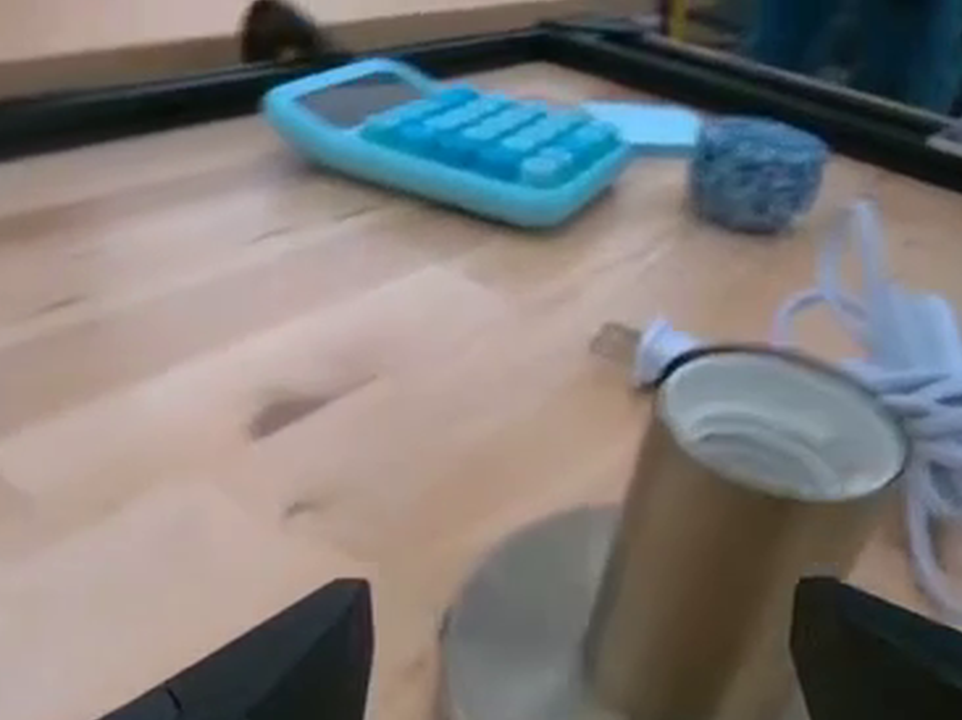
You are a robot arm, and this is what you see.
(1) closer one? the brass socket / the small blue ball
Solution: The brass socket
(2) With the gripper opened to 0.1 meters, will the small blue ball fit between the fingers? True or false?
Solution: True
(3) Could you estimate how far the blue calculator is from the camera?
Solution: About 0.386 meters
